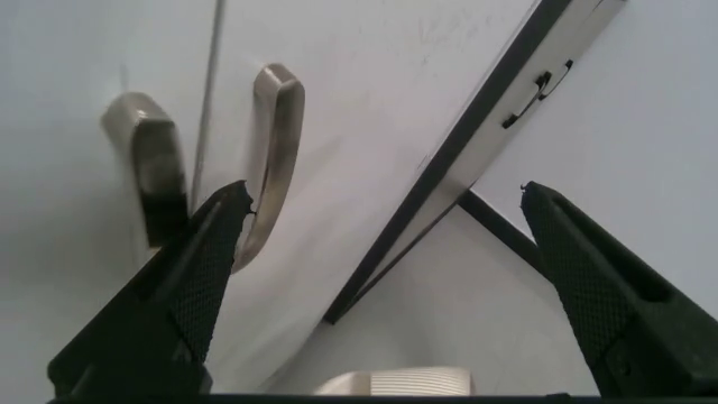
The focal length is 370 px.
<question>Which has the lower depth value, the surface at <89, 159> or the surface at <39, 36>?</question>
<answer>The surface at <39, 36></answer>
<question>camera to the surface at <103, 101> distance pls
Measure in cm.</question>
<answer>9.4 cm</answer>
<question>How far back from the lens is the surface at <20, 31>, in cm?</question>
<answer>7.3 cm</answer>
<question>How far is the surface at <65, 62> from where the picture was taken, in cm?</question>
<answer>8.2 cm</answer>
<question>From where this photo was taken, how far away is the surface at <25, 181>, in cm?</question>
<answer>8.9 cm</answer>
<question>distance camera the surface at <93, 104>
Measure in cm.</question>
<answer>9.2 cm</answer>
